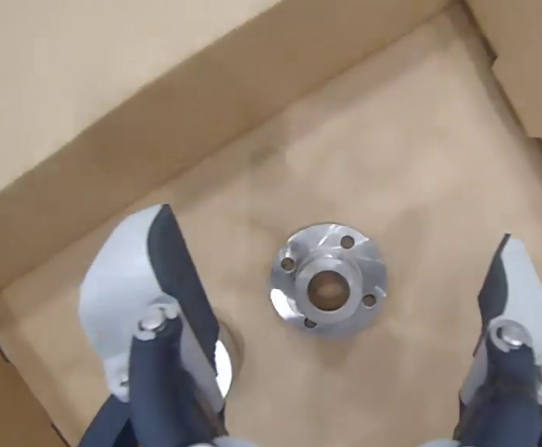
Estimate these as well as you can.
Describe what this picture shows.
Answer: A two-fingered gripper is held over a shiny round metal flange lying in a cardboard box, with another round metal object partly hidden behind the left finger.
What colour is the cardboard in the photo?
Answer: Light brown
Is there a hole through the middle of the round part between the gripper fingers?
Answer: Yes, the round part has a hole through its centre.
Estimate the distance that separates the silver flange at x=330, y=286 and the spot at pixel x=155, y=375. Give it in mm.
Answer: Approximately 113 mm
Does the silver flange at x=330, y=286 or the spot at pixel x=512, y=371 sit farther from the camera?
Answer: The silver flange at x=330, y=286
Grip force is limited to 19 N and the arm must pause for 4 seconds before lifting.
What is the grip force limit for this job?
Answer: 19 N
